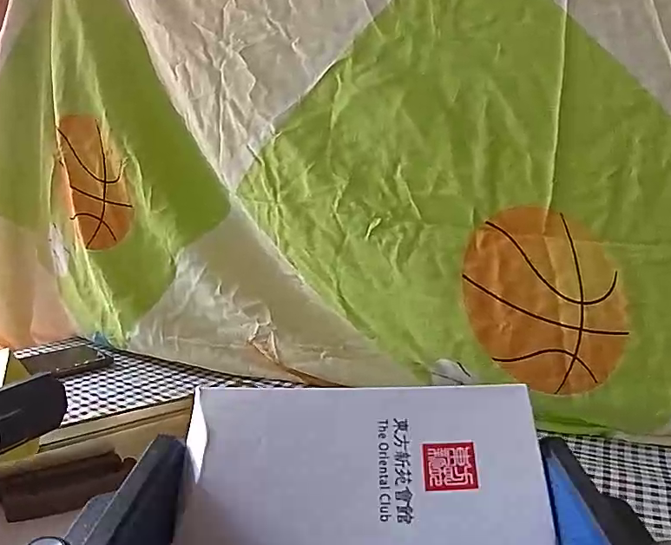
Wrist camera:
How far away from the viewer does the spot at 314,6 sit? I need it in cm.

About 47.6 cm.

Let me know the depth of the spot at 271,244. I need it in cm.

About 53.1 cm.

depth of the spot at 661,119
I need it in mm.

About 383 mm.

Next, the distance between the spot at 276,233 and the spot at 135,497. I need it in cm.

About 44.8 cm.

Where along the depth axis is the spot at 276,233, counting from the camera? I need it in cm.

About 52.5 cm.

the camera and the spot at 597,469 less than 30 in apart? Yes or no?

Yes.

